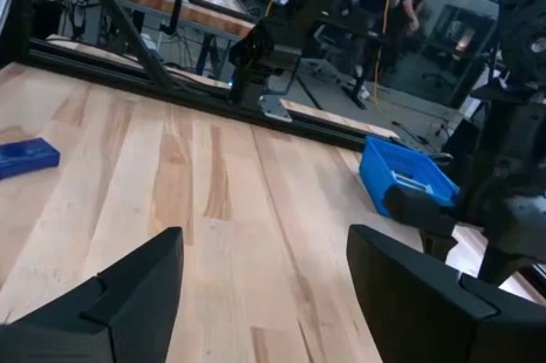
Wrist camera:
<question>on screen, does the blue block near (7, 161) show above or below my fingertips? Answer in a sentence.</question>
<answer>In the shot, the blue block near (7, 161) is above the fingertips.</answer>
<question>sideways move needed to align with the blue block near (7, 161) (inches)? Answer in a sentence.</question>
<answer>The lateral move that lines the hand up with the blue block near (7, 161) is 8.7 in to the left.</answer>
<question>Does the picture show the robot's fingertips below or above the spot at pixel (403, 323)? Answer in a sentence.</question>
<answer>In the picture, the robot's fingertips are above the spot at pixel (403, 323).</answer>
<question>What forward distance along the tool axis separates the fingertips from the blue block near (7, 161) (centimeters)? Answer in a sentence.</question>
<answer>The gripper's remaining advance to be level with the blue block near (7, 161) is 23.2 cm.</answer>
